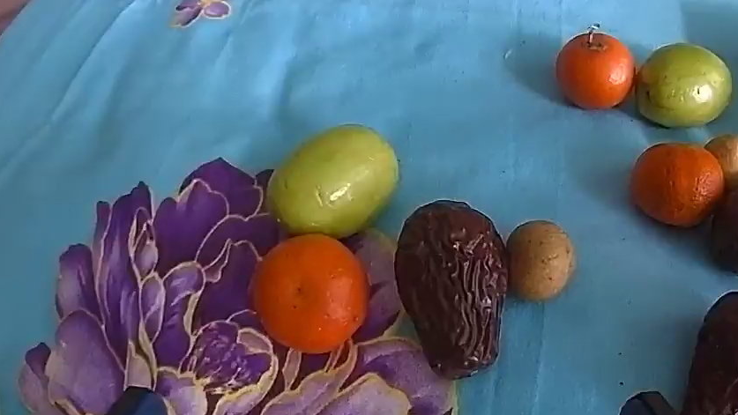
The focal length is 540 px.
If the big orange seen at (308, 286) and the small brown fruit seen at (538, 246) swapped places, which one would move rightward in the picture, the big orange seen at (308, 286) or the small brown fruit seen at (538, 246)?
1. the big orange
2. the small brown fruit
1

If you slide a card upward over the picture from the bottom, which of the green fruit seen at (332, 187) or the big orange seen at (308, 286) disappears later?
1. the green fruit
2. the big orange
1

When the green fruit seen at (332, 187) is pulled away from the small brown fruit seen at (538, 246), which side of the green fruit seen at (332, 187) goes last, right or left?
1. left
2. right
2

